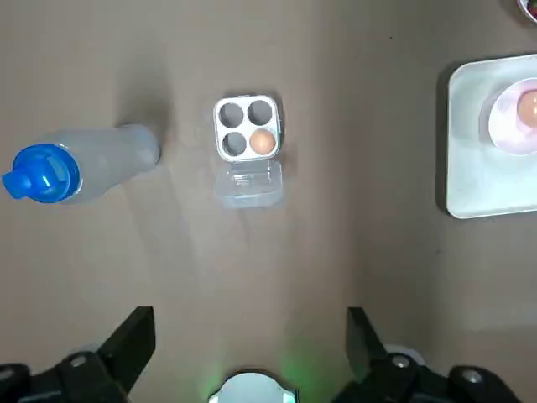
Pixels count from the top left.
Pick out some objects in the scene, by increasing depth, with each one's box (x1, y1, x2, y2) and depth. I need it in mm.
- plastic bottle with blue cap: [2, 124, 160, 203], 343 mm
- brown egg: [250, 128, 276, 155], 523 mm
- white tray: [213, 95, 281, 163], 538 mm
- white egg carton: [214, 95, 281, 163], 548 mm
- pink bowl: [488, 78, 537, 156], 550 mm
- white tray: [446, 55, 537, 219], 581 mm

